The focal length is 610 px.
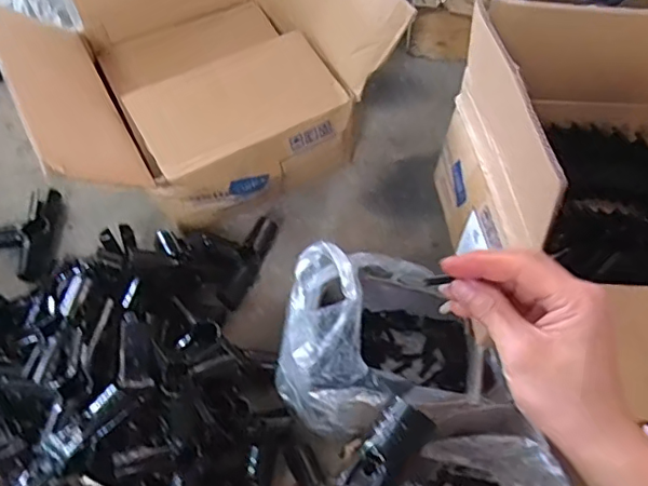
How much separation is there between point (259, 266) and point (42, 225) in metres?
0.294

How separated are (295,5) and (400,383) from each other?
592 millimetres

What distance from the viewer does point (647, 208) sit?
2.355 ft

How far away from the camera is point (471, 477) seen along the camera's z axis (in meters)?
0.678

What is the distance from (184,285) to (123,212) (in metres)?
0.188

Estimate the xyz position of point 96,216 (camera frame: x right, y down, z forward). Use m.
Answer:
(-0.326, -0.038, 0.885)

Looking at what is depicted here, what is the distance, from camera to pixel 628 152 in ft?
2.481

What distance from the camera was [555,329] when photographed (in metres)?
0.346

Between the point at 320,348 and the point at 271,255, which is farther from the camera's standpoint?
the point at 271,255

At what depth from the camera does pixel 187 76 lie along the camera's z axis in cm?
82.5

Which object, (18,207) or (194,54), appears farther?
(194,54)

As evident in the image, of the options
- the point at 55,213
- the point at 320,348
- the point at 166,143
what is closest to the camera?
the point at 320,348

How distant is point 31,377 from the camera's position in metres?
0.600

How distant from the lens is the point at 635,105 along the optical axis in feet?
2.577

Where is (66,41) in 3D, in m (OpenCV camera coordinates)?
(-0.351, -0.275, 0.839)

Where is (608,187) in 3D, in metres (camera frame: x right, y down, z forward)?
(0.352, -0.069, 0.737)

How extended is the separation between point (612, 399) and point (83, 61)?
0.781 meters

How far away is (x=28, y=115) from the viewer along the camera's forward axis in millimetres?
681

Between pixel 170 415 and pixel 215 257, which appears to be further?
pixel 215 257

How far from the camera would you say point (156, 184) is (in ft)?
2.504

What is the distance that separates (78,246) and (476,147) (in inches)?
21.75

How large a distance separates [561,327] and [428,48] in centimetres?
72.8

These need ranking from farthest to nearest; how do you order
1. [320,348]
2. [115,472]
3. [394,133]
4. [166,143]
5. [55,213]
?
[394,133]
[55,213]
[166,143]
[320,348]
[115,472]
